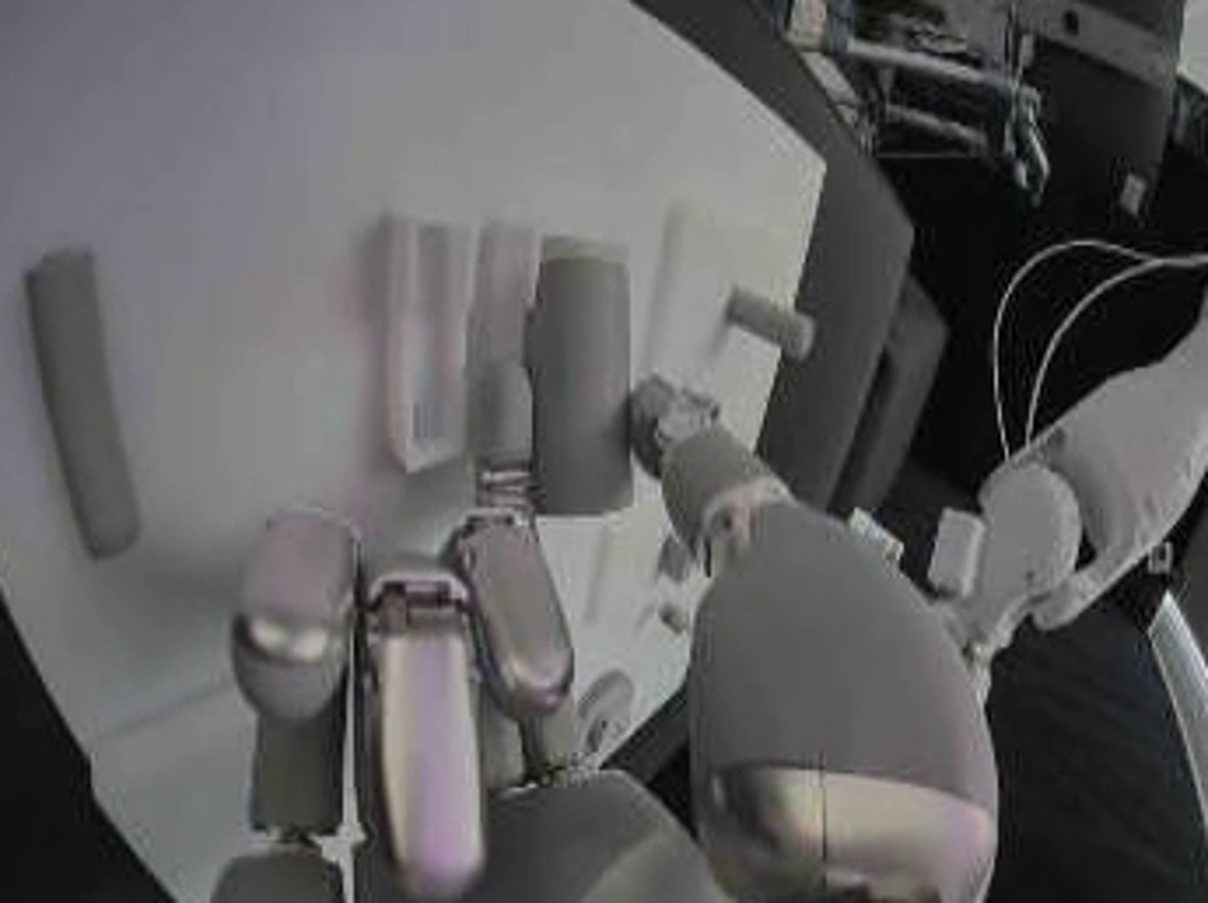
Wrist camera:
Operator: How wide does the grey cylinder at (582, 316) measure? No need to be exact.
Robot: The span of the grey cylinder at (582, 316) from edge to edge is 1 inch.
